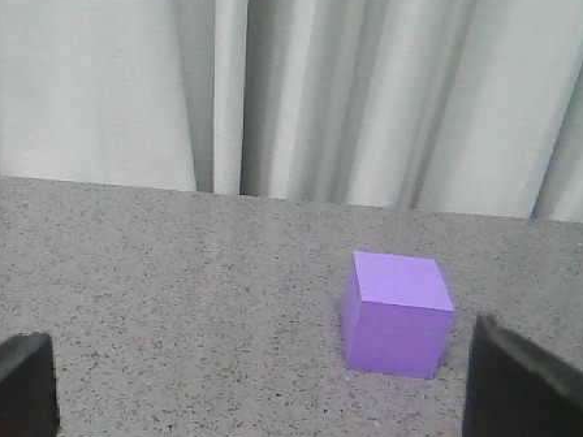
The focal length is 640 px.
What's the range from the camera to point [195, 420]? It's roughly 0.387 m from the lens.
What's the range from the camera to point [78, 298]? It's roughly 0.474 m from the lens.
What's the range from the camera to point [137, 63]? It's roughly 0.581 m from the lens.
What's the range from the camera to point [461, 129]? It's roughly 0.658 m from the lens.
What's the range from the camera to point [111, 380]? It's roughly 0.406 m from the lens.
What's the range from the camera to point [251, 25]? It's roughly 0.606 m from the lens.
